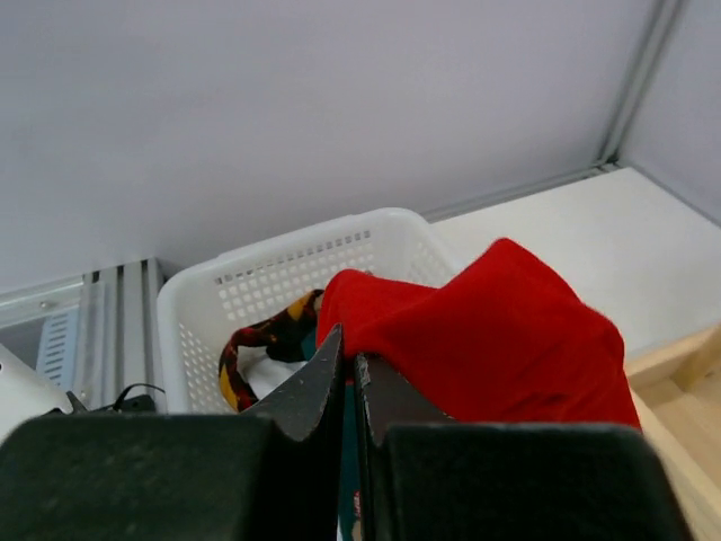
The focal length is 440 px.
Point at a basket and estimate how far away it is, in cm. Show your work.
Position in the image: (270, 282)
Endpoints: (162, 366), (418, 215)
Apparent size = √((418 - 162)² + (366 - 215)²) = 297 px
Physical size ≈ 27.0 cm
Depth = focal length × physical size / apparent size = 440 × 27.0 / 297 = 40.0 cm
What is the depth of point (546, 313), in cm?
13.8
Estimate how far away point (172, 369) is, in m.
0.34
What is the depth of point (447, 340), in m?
0.13
